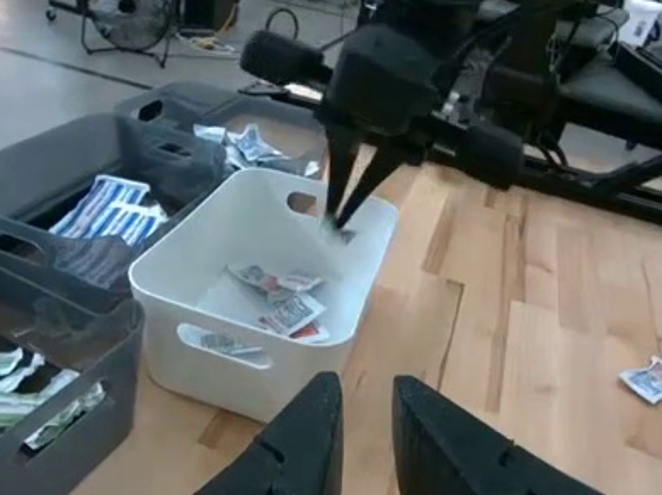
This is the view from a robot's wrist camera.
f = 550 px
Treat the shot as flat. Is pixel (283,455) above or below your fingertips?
Below.

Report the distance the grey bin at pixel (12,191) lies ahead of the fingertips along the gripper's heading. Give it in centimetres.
29.9 centimetres.

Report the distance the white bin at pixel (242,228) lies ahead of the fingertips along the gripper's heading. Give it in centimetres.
30.3 centimetres.

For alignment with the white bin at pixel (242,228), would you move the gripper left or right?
Left.

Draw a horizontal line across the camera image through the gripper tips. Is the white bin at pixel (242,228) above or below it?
Above.

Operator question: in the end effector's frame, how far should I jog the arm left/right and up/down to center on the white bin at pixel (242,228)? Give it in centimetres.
Left by 6.9 centimetres, then down by 3.5 centimetres.

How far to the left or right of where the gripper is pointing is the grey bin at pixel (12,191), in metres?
Left by 0.233 metres.

